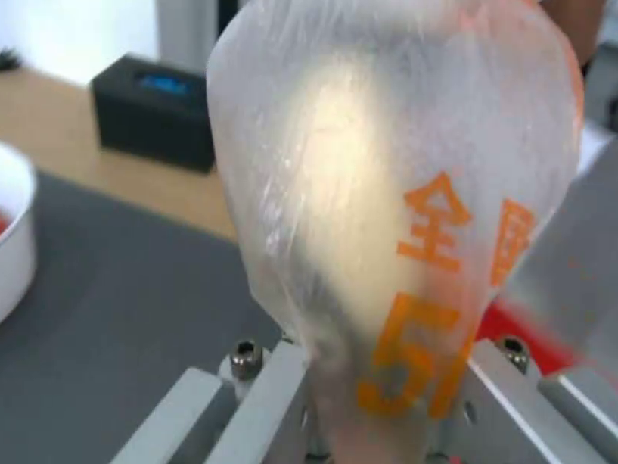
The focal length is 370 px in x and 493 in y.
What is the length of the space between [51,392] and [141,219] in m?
0.239

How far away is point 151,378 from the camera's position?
42.4 cm

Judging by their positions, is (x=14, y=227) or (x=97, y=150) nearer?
(x=14, y=227)

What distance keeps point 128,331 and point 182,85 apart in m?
0.388

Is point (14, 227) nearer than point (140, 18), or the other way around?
point (14, 227)

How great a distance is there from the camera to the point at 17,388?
0.388 meters

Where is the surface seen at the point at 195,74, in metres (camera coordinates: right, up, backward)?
(-0.224, 0.233, -0.748)

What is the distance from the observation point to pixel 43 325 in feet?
1.437

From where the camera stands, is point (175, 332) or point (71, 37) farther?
point (71, 37)

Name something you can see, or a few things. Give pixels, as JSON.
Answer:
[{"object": "small clear bag", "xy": [393, 198]}]

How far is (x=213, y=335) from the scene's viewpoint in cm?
47.6

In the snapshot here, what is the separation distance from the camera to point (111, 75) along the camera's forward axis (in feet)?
2.223

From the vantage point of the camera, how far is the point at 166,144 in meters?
0.667

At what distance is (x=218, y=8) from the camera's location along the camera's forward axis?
822 millimetres

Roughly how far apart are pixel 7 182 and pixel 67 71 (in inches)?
16.89

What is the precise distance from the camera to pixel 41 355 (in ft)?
1.361

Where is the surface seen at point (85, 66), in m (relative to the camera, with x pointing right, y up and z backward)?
(-0.478, 0.266, -0.812)

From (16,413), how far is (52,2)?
665 mm
